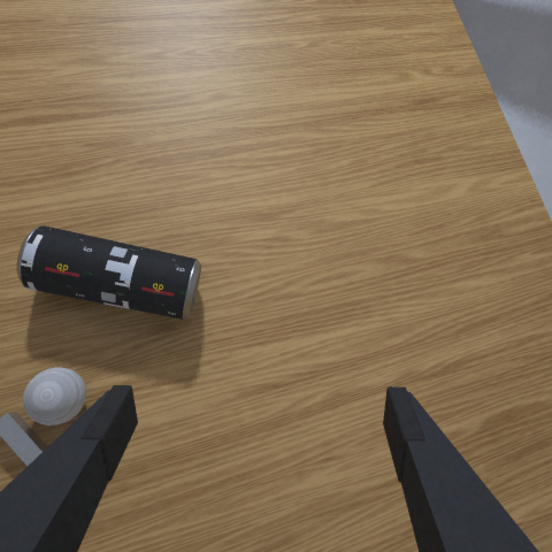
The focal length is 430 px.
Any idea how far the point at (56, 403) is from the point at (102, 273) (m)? about 0.100 m
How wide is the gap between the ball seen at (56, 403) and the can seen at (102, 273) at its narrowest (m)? about 0.055 m
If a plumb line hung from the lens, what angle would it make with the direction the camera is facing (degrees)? about 19°
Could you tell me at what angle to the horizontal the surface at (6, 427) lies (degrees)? about 0°
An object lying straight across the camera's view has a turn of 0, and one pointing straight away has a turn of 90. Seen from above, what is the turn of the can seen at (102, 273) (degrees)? about 10°
